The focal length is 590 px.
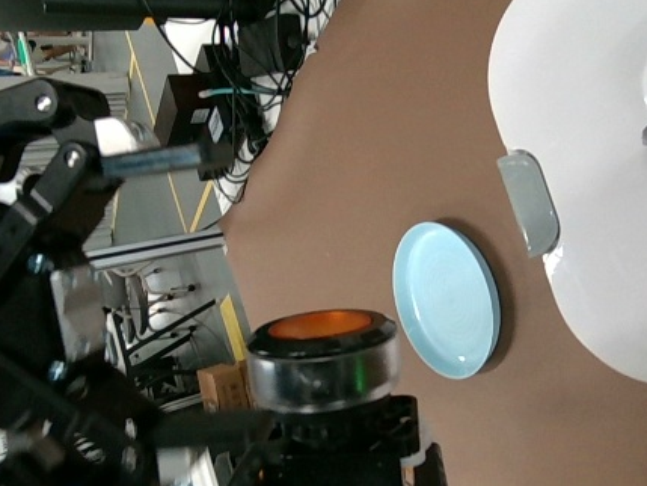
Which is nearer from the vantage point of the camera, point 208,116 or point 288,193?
point 288,193

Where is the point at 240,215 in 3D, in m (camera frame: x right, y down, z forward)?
(-0.176, -0.059, 1.283)

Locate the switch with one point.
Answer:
(326, 350)

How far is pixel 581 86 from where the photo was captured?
0.987ft

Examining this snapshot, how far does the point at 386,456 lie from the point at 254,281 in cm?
117.6

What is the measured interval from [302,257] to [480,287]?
1.548 ft

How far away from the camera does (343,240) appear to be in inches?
35.05

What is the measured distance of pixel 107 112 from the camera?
8.88 inches

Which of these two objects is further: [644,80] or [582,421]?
[582,421]

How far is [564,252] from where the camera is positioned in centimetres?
32.6

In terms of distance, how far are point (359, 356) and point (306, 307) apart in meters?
0.930

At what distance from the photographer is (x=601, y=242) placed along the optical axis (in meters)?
0.304

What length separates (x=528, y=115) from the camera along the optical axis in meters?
0.334

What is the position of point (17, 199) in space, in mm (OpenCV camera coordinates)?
(-110, -15, 221)

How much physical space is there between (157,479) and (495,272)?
45.8cm

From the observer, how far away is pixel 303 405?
0.406ft

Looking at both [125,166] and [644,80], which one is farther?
[644,80]

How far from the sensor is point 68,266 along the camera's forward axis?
22.3cm
